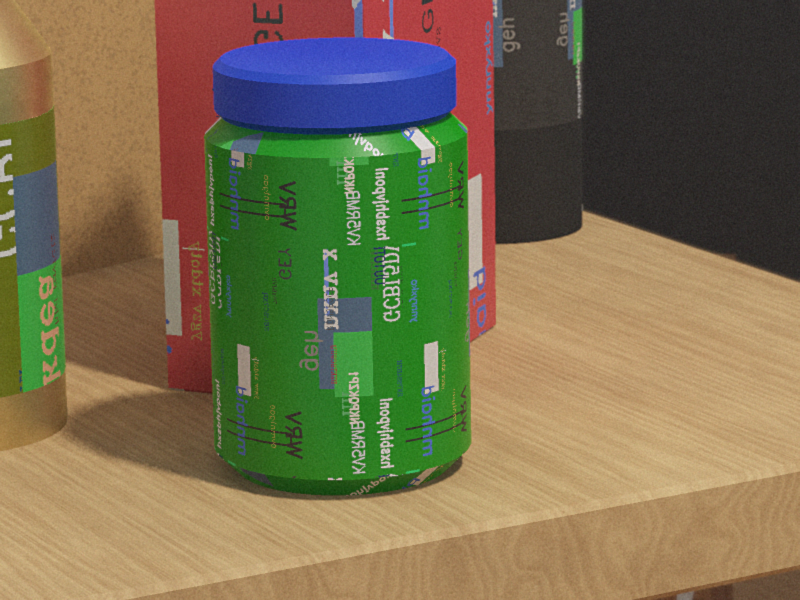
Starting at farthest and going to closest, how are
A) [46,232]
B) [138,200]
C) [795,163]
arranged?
[795,163]
[138,200]
[46,232]

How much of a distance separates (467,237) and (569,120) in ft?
0.923

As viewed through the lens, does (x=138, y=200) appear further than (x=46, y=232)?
Yes

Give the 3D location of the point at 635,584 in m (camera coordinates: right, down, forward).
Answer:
(0.061, 0.073, 0.818)

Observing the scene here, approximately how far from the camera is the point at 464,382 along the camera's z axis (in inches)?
32.57

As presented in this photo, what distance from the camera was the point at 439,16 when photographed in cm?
92.0

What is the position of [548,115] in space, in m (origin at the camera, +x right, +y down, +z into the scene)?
(0.051, -0.063, 1.090)

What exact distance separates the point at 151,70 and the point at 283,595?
13.59 inches

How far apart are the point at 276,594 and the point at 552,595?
7.9 cm

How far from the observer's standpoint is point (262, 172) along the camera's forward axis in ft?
2.610

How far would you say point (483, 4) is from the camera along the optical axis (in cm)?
95.3

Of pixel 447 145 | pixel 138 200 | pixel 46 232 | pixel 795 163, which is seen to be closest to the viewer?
pixel 447 145

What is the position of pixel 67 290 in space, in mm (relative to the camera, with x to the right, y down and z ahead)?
(-109, -3, 1041)

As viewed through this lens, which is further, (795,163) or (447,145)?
(795,163)

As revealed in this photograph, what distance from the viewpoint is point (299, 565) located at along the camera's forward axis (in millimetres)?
768

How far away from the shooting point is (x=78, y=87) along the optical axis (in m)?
1.051

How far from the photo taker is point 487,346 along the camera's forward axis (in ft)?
3.153

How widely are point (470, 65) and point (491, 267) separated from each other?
0.067m

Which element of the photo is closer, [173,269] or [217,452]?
[217,452]

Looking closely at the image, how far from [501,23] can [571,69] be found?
3.4cm

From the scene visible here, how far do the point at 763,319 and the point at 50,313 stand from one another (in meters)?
0.240

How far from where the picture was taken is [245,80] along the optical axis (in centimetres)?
79.6

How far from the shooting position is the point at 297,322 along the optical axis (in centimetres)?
80.1
